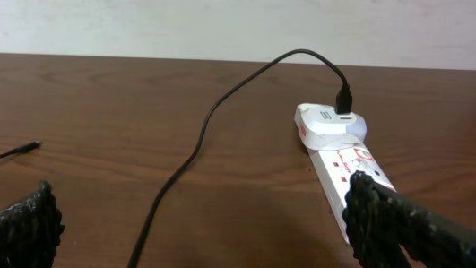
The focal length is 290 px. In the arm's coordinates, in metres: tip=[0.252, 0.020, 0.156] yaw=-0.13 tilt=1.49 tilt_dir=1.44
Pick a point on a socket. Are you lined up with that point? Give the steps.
Socket: pixel (331, 128)
Going straight down, the gripper lands: below the image
Gap right in the image ≈ 0.151 m
Gap up in the image ≈ 0.205 m
Image right, in the arm's axes = (cos(yaw), sin(yaw)) = (cos(-0.13), sin(-0.13)) = (0.992, -0.130)
Image up, in the arm's axes = (-sin(yaw), cos(yaw)) = (0.130, 0.992)
Move = gap right × image right + gap up × image up = 0.151 × (0.992, -0.130) + 0.205 × (0.130, 0.992) = (0.176, 0.184) m
Target = tip + move = (0.252, 0.020) + (0.176, 0.184) = (0.428, 0.204) m
Distance to move = √(0.176² + 0.184²) = 0.255 m
Lined up (within 0.02 m)? 0.255 ≥ 0.02, so no
